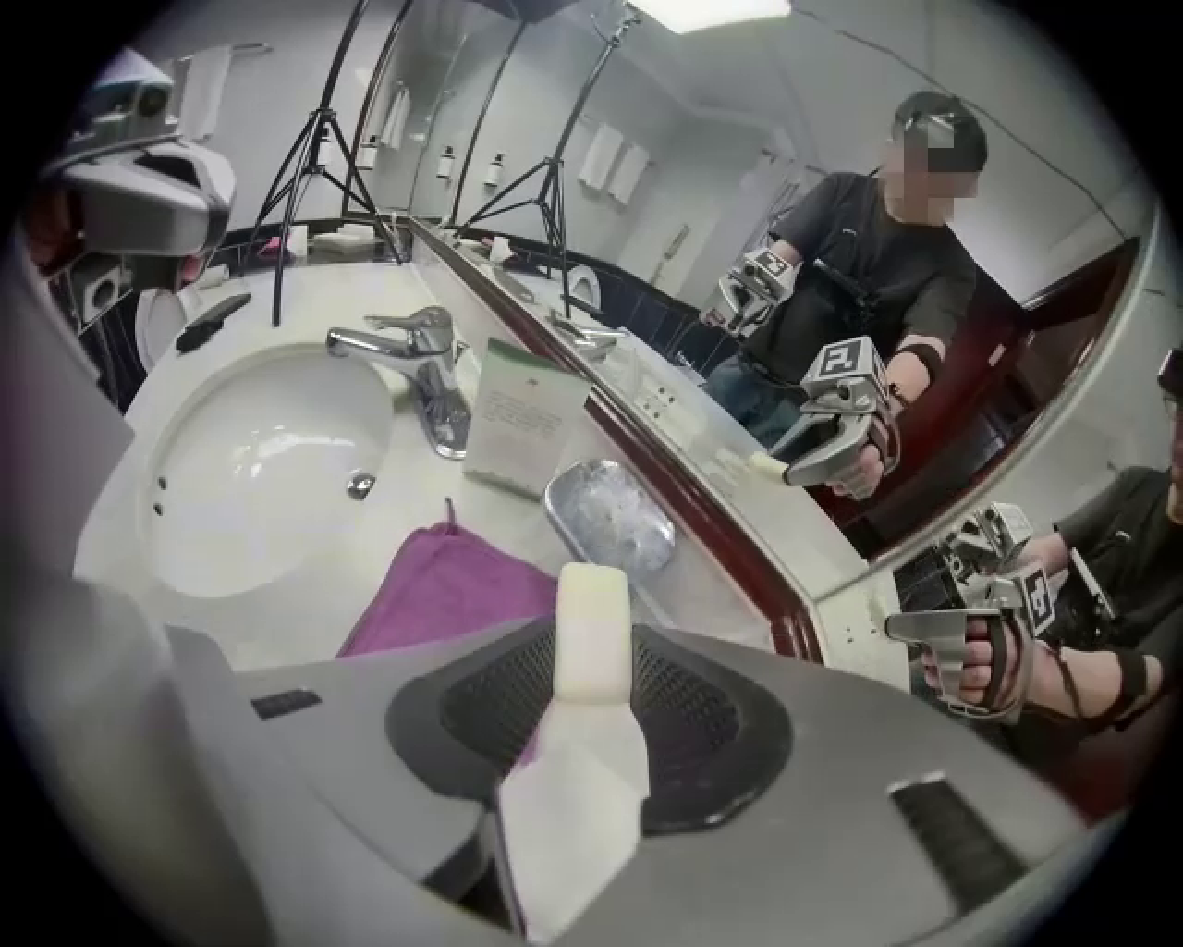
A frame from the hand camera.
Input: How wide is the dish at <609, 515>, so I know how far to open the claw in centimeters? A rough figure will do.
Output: 10
